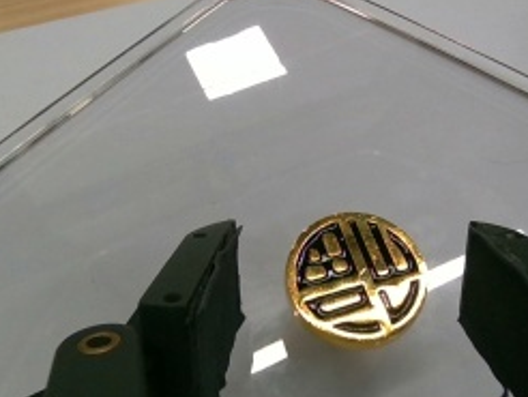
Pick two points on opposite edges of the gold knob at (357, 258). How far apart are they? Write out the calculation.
True size: about 3.1 cm
Endpoints: (357, 213), (357, 342)
Size in the image = 342 - 213 = 129 px
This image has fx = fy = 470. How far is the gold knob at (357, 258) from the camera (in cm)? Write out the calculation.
Distance = focal length * true size / size in the image = 470 * 3.1 / 129 = 11.3 cm
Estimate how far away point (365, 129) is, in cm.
17.7
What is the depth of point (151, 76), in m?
0.19
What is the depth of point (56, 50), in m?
0.19
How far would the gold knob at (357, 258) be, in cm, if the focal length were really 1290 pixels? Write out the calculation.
Distance = focal length * true size / size in the image = 1290 * 3.1 / 129 = 31.0 cm
